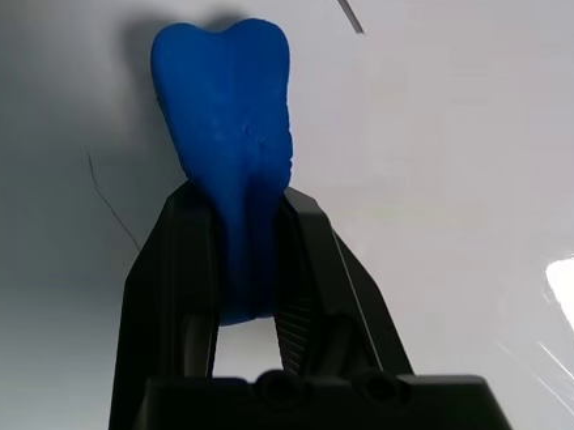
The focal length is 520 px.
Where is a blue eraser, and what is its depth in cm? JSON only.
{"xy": [220, 81], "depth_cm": 12.2}
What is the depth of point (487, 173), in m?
0.16
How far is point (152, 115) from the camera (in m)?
0.16
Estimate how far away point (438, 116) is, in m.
0.15
